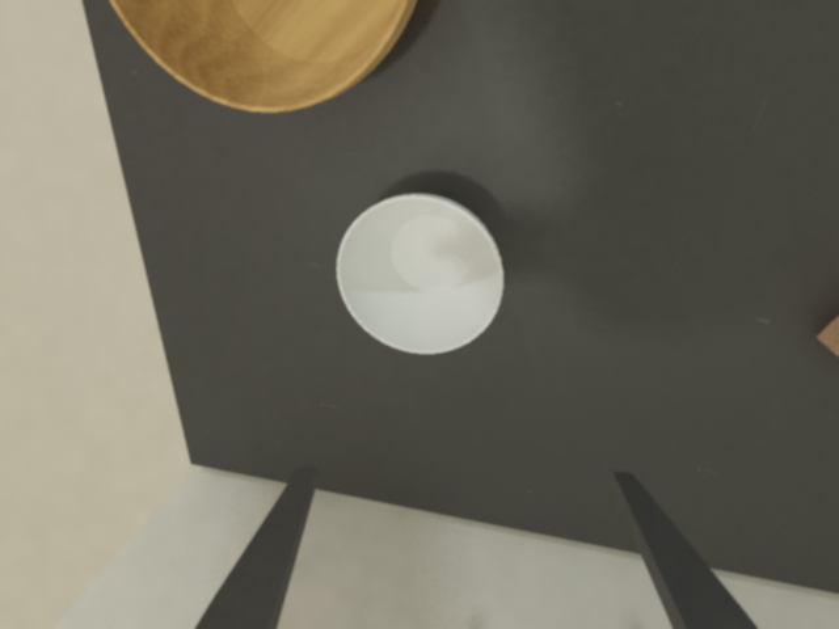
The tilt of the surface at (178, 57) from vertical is 7°.
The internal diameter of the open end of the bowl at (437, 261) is 8 centimetres.
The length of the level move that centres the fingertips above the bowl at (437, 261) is 4 centimetres.
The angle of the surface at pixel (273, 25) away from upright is 90°.
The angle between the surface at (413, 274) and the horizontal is 0°.
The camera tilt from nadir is 29°.
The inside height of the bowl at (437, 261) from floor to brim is 4 centimetres.
